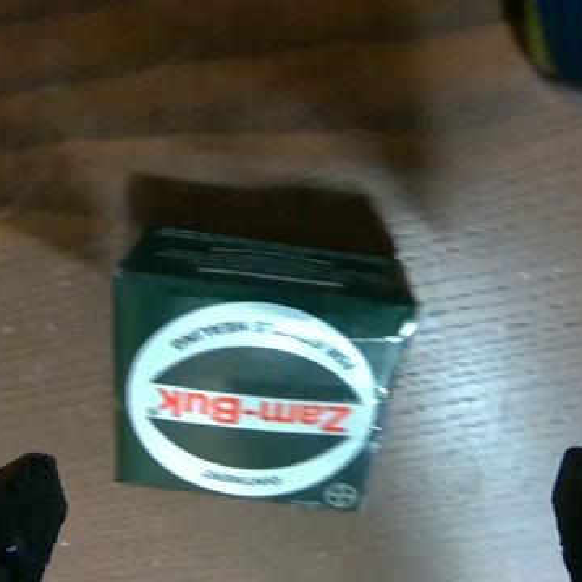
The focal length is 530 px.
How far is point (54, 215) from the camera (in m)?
0.125
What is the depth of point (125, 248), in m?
0.129
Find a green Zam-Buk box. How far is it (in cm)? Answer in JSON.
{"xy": [264, 325], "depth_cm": 10.6}
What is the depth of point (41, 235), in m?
0.128
